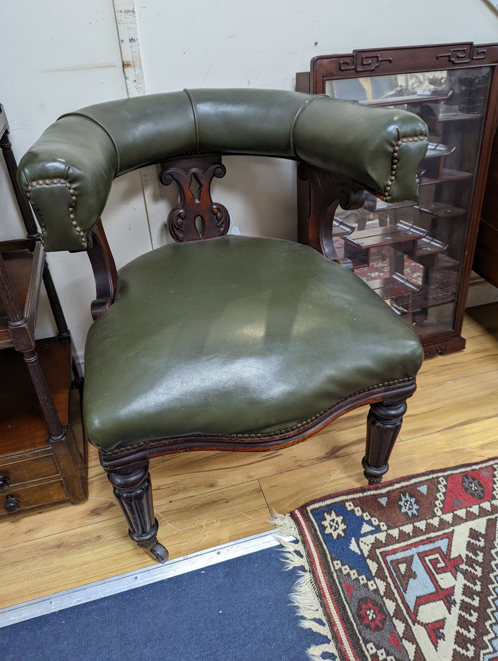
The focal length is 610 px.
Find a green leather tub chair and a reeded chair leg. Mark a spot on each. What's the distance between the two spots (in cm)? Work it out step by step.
Green leather tub chair: pixel (223, 287), depth ≈ 111.0 cm
Reeded chair leg: pixel (139, 507), depth ≈ 109.2 cm
Offset in the image plane ≈ 42.3 cm
Depth offset = 111.0 − 109.2 = 1.8 cm
Straight-line distance = √(offset in the image plane² + depth offset²) = √(42.3² + 1.8²) = 42.3 cm
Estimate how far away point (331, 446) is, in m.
1.486
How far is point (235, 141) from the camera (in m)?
1.303
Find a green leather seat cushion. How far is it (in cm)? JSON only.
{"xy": [234, 342], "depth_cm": 99.4}
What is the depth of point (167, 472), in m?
1.441
